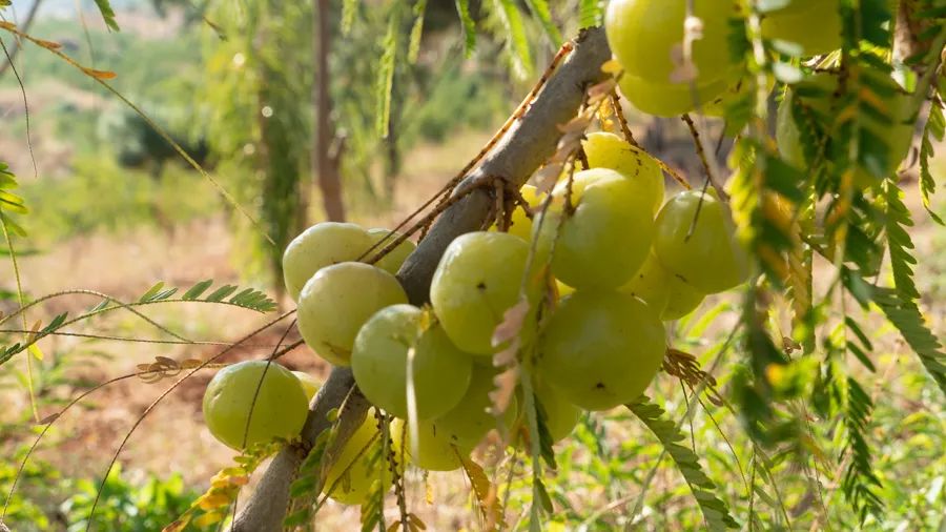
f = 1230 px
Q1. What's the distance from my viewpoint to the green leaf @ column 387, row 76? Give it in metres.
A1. In camera coordinates, the green leaf @ column 387, row 76 has a depth of 0.513 metres.

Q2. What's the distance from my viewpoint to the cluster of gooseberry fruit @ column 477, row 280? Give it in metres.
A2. In camera coordinates, the cluster of gooseberry fruit @ column 477, row 280 has a depth of 0.308 metres.

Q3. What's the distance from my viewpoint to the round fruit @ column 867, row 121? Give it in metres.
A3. In camera coordinates, the round fruit @ column 867, row 121 has a depth of 0.276 metres.

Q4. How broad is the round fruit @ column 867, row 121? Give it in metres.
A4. Edge to edge, the round fruit @ column 867, row 121 spans 0.033 metres.

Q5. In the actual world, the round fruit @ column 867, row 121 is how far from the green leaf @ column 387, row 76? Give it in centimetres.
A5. distance from the round fruit @ column 867, row 121 to the green leaf @ column 387, row 76 is roughly 27.2 centimetres

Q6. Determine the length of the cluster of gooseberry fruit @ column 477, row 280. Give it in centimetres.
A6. The maximum extent of the cluster of gooseberry fruit @ column 477, row 280 is roughly 14.9 centimetres.

